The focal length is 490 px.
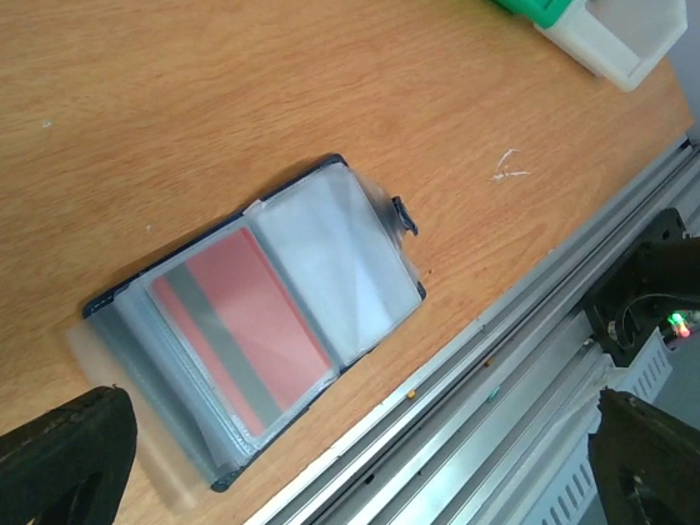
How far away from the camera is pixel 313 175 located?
26.1cm

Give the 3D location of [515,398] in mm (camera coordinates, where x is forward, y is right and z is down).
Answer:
(341, 115, 94)

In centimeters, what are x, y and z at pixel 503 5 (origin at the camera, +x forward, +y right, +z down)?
(40.3, 13.0, -21.8)

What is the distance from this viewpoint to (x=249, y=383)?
0.748 feet

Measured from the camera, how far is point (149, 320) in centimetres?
21.0

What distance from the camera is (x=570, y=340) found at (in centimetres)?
38.3

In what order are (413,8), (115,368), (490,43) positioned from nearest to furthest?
(115,368) → (413,8) → (490,43)

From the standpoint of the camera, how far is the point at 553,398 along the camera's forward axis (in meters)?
0.358

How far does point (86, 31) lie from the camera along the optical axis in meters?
0.225

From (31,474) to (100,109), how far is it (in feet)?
0.648

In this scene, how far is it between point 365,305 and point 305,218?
57 millimetres

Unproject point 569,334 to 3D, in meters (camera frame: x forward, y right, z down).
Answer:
(0.383, 0.173, 0.056)

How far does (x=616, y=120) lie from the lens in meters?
0.476

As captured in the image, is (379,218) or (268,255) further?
(379,218)

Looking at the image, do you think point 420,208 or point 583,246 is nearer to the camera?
point 420,208

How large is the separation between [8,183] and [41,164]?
0.015m

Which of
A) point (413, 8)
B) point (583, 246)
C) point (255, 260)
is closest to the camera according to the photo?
point (255, 260)

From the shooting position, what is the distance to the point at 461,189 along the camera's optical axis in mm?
342

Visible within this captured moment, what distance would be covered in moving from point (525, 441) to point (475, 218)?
0.158 metres

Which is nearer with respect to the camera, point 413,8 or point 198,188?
point 198,188

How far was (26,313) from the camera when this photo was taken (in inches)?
7.82

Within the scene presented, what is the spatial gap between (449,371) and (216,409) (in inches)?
6.25

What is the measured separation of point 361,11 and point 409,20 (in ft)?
0.137
